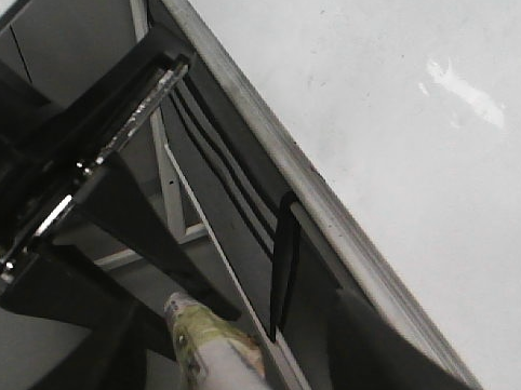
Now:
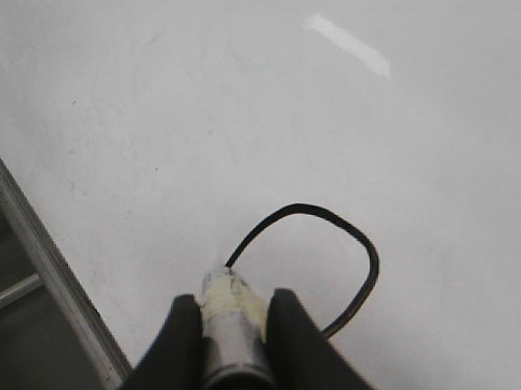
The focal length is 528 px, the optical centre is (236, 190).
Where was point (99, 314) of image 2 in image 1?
[324, 179]
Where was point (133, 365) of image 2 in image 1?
[356, 218]
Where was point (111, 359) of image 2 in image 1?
[334, 212]
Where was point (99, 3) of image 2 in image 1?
out of view
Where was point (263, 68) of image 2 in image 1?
out of view
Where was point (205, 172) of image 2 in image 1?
[454, 53]
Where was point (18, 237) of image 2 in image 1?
[250, 123]
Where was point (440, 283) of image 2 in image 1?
out of view
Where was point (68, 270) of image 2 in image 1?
[295, 148]
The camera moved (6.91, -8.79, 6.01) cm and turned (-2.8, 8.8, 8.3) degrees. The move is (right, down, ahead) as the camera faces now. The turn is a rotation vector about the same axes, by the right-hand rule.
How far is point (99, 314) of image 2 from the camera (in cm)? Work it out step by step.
Same point in image 1: (324, 179)
Lens distortion: small
Corrected for the turn = (324, 179) rotated by (2.8, -8.8, -8.3) degrees = (238, 147)
Disparity in y = 147 - 314 = -167 px
Pixels from centre = 147 - 190 = -43 px
Depth = (focal length * move down - pixels from centre * move ahead) / disparity = (528 * (-8.79) - (-43) * 6.01) / (-167) = (-4641.12 - (-258.43)) / (-167) = -4382.69 / (-167) = 26.2 cm
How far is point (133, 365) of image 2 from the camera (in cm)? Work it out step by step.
Same point in image 1: (356, 218)
Lens distortion: small
Corrected for the turn = (356, 218) rotated by (2.8, -8.8, -8.3) degrees = (274, 180)
Disparity in y = 180 - 365 = -185 px
Pixels from centre = 180 - 190 = -10 px
Depth = (focal length * move down - pixels from centre * move ahead) / disparity = (528 * (-8.79) - (-10) * 6.01) / (-185) = (-4641.12 - (-60.1)) / (-185) = -4581.02 / (-185) = 24.8 cm
